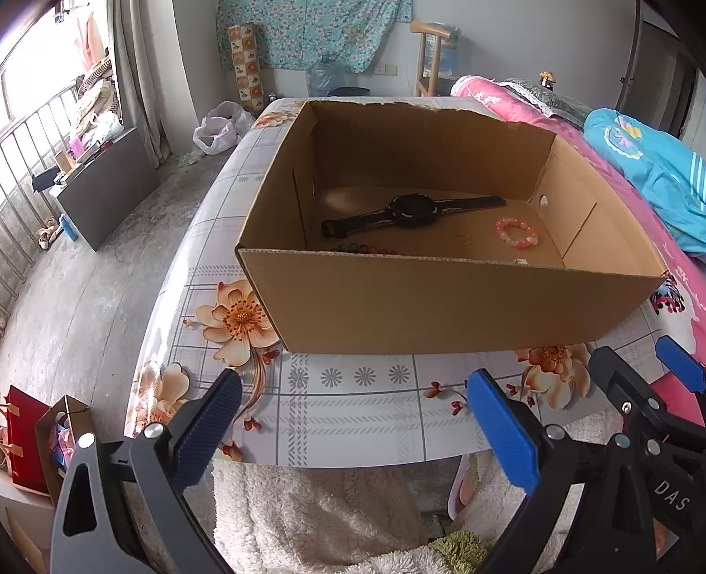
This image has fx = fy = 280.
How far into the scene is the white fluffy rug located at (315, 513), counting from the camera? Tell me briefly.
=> Looks like 163 mm.
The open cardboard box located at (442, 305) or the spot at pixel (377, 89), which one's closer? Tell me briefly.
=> The open cardboard box located at (442, 305) is nearer the lens.
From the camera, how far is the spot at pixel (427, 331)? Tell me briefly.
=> It's about 168 mm away.
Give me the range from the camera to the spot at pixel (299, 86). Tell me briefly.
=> It's about 1621 mm away.
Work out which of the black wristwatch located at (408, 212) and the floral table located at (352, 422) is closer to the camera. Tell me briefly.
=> The floral table.
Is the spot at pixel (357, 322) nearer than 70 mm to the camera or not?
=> Nope.
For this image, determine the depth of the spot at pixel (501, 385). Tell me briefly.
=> It's 183 mm away.
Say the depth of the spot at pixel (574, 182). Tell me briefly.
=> Maybe 220 mm.
